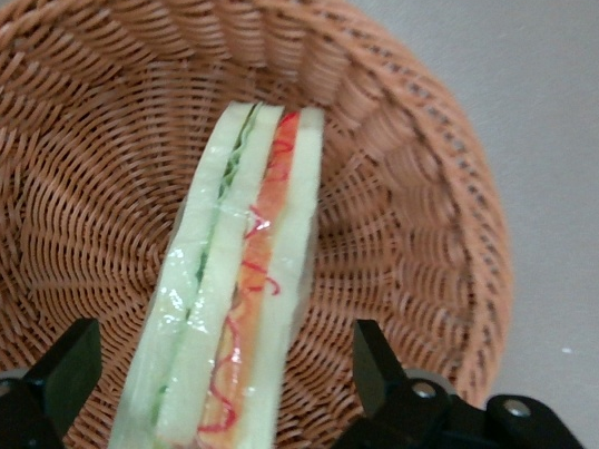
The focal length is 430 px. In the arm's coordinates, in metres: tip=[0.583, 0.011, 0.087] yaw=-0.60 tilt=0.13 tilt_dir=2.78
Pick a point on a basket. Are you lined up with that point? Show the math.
Basket: pixel (57, 134)
Where the gripper would land: (230, 325)
Offset right in the image ~ -0.109 m
Offset up in the image ~ 0.067 m
Image right, in the arm's axes = (cos(yaw), sin(yaw)) = (cos(-0.60), sin(-0.60)) = (0.825, -0.565)
Image up, in the arm's axes = (-sin(yaw), cos(yaw)) = (0.565, 0.825)
Move = offset right * image right + offset up * image up = -0.109 * (0.825, -0.565) + 0.067 * (0.565, 0.825) = (-0.052, 0.117) m
Goal = tip + move = (0.583, 0.011) + (-0.052, 0.117) = (0.531, 0.128) m
Distance to move = sqrt((-0.052)**2 + 0.117**2) = 0.128 m
Lined up (within 0.02 m)? 0.128 >= 0.02, so no
